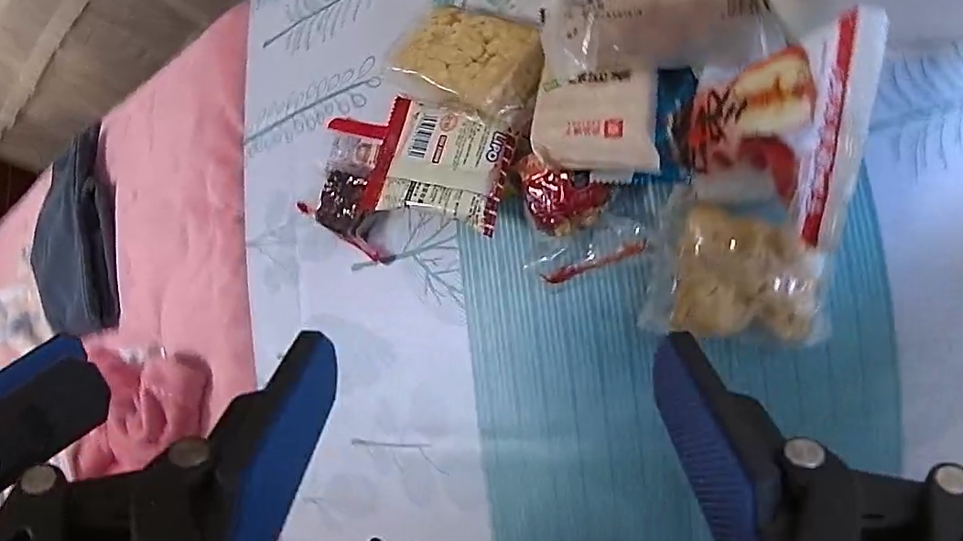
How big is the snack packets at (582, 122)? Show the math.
Actual size ≈ 6.0 cm
Edges: (532, 124), (654, 121)
Apparent size = sqrt((654 - 532)^2 + (124 - 121)^2) = 122 px
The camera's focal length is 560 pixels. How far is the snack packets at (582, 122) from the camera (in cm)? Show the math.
Depth = focal length * actual size / apparent size = 560 * 6.0 / 122 = 27.5 cm
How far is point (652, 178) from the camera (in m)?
0.282
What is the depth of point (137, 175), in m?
0.822
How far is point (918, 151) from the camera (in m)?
0.221
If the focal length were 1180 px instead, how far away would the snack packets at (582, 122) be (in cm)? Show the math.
Depth = focal length * actual size / apparent size = 1180 * 6.0 / 122 = 58.0 cm
